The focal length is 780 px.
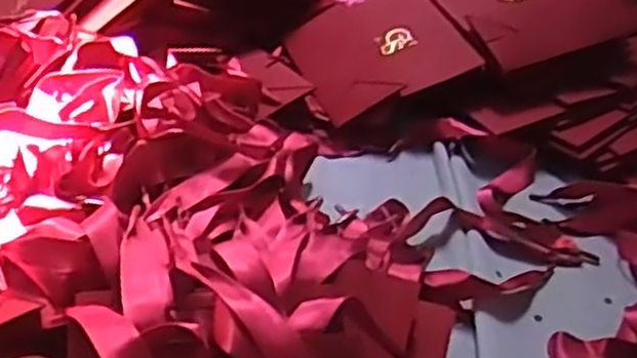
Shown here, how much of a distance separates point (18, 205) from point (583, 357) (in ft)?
1.17

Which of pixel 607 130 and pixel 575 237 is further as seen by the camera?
pixel 607 130

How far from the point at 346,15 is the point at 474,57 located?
0.14m

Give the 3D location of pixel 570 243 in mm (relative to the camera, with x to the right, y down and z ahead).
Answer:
(183, 48, 602)

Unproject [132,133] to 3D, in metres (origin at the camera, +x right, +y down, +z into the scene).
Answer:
(-0.133, -0.032, 0.550)

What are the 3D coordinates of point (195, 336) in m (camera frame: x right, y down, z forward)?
(-0.055, 0.071, 0.346)

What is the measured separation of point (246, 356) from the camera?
34.4 cm

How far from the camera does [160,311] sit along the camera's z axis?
0.38 meters

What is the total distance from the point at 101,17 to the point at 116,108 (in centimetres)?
16.3

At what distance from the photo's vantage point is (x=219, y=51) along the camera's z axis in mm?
739

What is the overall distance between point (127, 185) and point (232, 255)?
14.4 centimetres

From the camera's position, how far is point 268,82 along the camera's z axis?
70.9cm

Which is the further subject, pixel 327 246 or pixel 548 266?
pixel 548 266

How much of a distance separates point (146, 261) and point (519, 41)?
43.9cm

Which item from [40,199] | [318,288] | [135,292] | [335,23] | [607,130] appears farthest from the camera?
[335,23]

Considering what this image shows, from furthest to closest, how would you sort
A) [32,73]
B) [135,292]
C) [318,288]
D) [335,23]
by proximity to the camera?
[335,23], [32,73], [318,288], [135,292]

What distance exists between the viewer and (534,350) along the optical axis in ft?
1.69

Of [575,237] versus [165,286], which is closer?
[165,286]

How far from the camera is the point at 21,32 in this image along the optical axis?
1.871ft

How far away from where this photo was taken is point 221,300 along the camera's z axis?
0.36 metres

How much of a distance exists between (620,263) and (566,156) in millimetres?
122

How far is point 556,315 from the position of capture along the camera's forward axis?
543 millimetres

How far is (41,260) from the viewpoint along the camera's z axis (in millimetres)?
437
